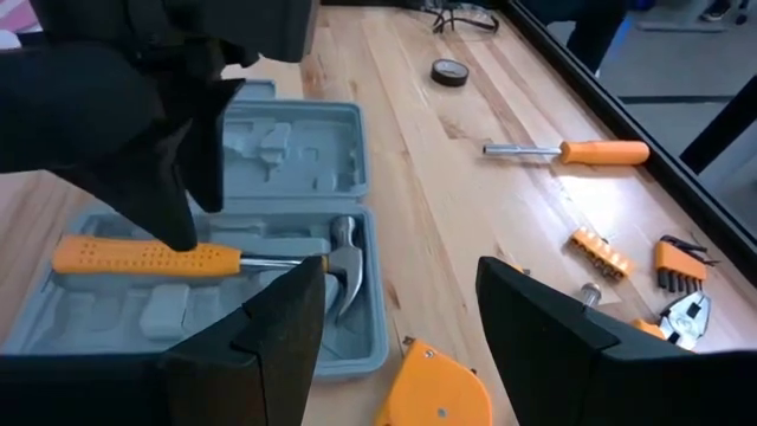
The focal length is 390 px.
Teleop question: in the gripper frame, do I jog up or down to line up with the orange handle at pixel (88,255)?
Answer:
It's down.
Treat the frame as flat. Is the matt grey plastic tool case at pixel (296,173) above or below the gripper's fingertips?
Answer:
The matt grey plastic tool case at pixel (296,173) appears above the gripper's fingertips in the frame.
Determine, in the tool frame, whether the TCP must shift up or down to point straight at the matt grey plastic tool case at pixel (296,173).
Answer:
The gripper should go down.
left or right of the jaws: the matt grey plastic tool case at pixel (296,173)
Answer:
Easy: left.
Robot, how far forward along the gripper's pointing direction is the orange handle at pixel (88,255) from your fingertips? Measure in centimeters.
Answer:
11.2 cm.
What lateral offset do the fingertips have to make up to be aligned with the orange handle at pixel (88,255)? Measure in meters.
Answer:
Something like 0.186 m to the left.
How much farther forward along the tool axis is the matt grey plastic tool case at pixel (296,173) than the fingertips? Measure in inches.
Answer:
I'd say 8.4 in.
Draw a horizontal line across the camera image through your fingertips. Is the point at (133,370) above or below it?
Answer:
In the camera image, the point at (133,370) is below the fingertips.
